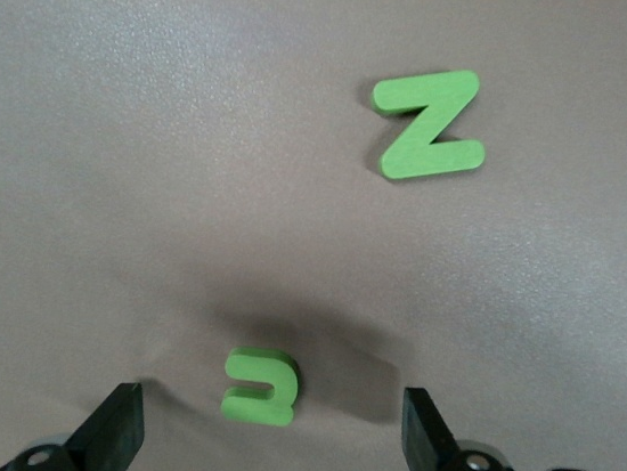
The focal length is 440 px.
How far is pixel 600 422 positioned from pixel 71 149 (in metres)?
0.20

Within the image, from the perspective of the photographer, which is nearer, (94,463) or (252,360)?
(94,463)

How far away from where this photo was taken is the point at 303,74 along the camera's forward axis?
13.8cm

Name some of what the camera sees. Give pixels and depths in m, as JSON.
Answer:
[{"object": "small green letter", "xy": [284, 386], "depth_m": 0.146}]

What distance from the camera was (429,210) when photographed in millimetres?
145

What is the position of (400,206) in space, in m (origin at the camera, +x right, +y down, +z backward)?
(0.028, -0.009, -0.144)

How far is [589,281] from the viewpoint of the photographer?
14.9 centimetres

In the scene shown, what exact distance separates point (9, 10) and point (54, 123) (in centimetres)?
3.5

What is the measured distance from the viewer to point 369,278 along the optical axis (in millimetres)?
147

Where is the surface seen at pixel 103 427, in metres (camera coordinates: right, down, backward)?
(-0.058, 0.053, -0.119)

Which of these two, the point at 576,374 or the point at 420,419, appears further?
the point at 576,374

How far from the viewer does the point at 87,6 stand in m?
0.13

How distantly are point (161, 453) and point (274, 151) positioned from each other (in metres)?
0.11

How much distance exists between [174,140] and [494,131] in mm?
102

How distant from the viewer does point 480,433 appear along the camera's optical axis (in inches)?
6.11

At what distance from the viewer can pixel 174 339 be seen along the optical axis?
0.484 feet

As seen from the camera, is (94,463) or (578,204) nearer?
(94,463)

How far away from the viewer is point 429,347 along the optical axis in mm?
151
